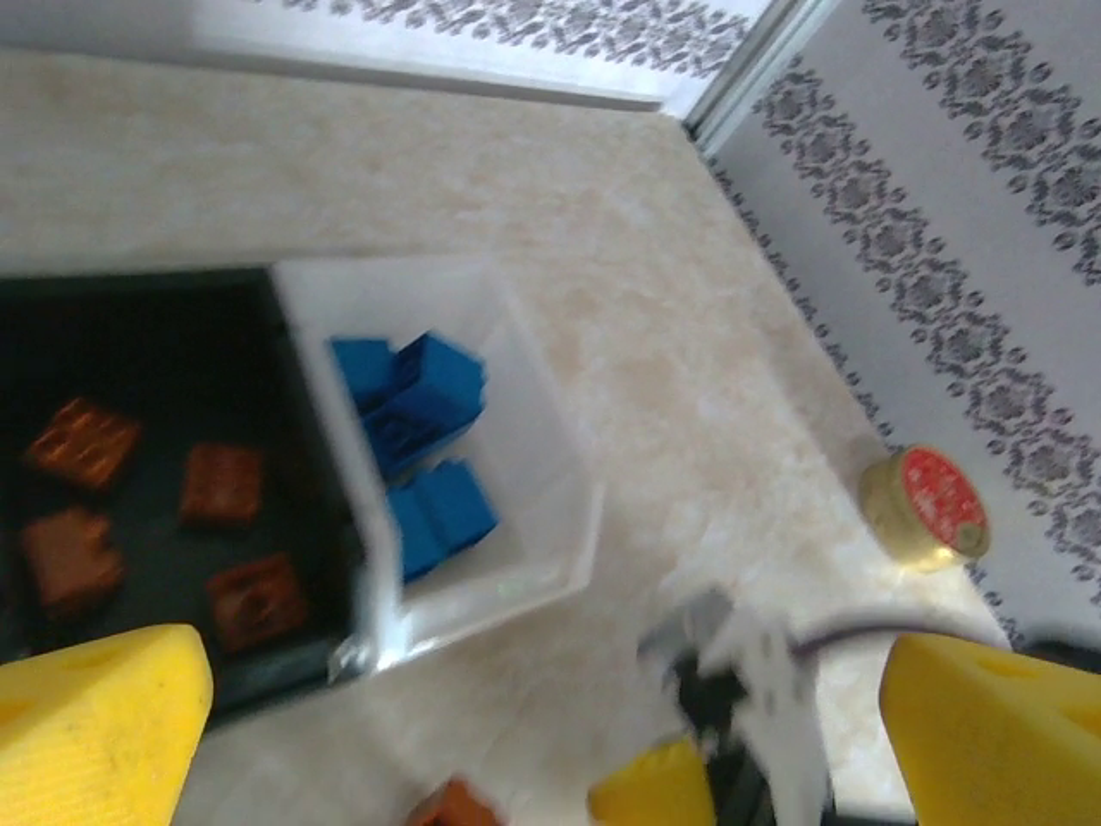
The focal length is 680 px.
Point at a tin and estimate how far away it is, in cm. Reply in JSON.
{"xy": [929, 505], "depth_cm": 51.3}
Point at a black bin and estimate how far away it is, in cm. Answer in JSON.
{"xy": [172, 345], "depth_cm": 30.8}
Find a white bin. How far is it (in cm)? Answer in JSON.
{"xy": [551, 517], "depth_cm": 35.6}
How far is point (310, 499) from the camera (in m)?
0.279
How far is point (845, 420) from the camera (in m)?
0.584
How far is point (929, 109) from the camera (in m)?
0.588
